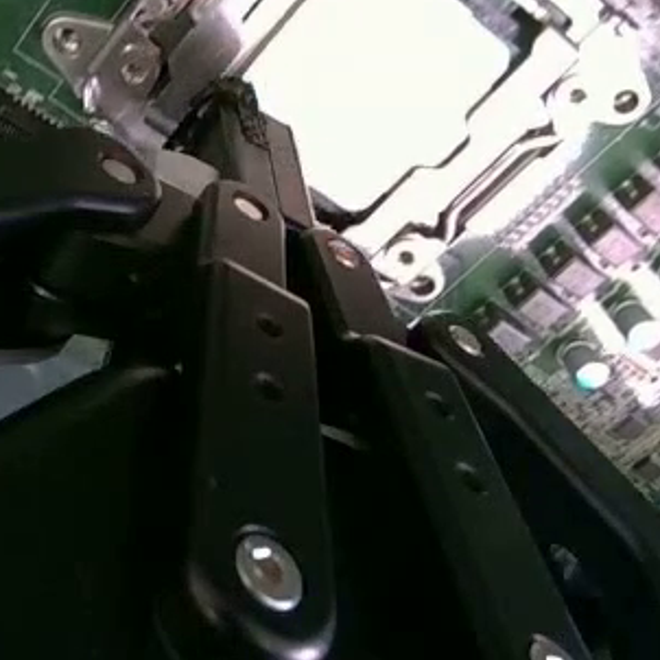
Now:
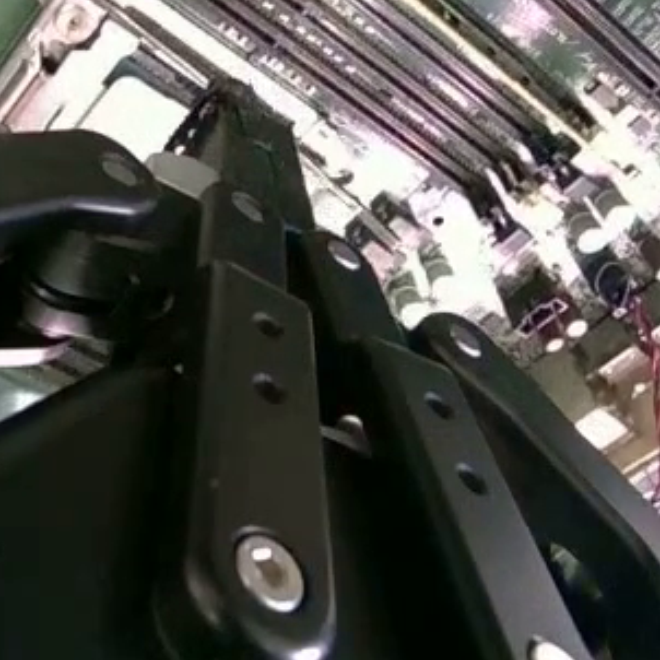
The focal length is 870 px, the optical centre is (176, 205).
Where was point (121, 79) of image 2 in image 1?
out of view
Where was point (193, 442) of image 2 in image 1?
on the gripper
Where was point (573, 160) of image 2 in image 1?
out of view
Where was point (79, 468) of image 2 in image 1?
on the gripper
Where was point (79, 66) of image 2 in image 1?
out of view
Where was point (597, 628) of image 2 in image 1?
on the gripper
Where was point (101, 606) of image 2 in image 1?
on the gripper
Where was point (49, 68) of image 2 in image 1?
out of view
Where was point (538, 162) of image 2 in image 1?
out of view
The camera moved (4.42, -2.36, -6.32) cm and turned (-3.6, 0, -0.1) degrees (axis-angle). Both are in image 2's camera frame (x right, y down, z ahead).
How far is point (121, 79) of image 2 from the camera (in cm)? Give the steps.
In image 1: out of view, so can't triangulate
Estimated depth ≈ 20.7 cm
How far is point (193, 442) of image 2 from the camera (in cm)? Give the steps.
In image 1: it moves with the camera, so can't triangulate
Estimated depth ≈ 7.6 cm
